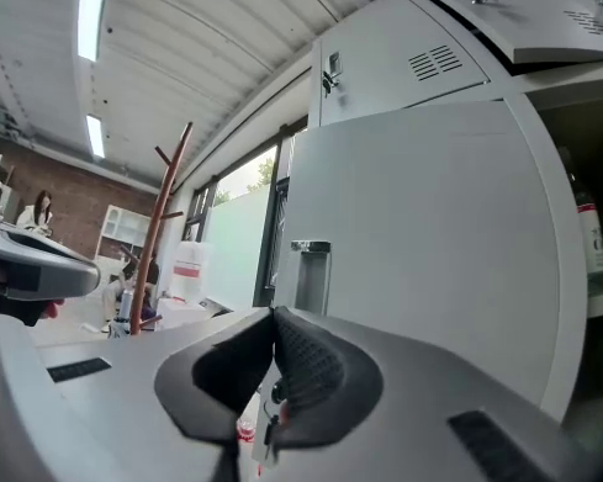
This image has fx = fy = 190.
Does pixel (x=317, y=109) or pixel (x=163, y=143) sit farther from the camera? pixel (x=163, y=143)
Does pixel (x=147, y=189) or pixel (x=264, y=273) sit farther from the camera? pixel (x=147, y=189)
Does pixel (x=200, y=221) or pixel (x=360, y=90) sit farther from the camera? pixel (x=200, y=221)
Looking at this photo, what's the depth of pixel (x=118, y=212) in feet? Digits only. 9.5
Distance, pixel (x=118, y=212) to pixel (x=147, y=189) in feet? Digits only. 2.7
